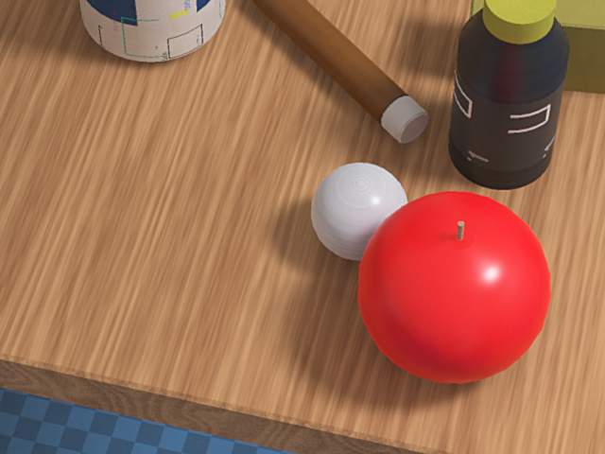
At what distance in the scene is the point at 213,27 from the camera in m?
0.977

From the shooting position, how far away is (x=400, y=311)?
32.83 inches

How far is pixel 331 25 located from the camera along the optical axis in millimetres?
971

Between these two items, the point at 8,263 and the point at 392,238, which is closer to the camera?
the point at 392,238

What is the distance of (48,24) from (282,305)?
0.195m

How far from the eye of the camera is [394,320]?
2.746ft

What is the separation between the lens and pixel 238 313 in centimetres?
90.1

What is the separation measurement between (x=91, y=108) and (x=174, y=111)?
39 mm

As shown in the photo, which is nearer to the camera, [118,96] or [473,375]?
[473,375]

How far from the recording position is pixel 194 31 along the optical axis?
96.5cm

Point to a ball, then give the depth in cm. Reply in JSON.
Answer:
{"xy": [354, 206], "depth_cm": 88.4}

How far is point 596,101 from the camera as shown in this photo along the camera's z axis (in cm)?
96.7

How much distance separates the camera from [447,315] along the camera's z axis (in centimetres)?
82.7

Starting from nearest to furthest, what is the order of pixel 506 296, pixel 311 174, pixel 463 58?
pixel 506 296
pixel 463 58
pixel 311 174

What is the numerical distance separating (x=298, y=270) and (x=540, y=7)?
15.9cm

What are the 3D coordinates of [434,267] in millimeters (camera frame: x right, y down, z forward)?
(53, 16, 829)

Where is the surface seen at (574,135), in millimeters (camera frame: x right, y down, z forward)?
(126, -42, 956)

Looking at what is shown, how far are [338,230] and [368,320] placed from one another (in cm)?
5.2
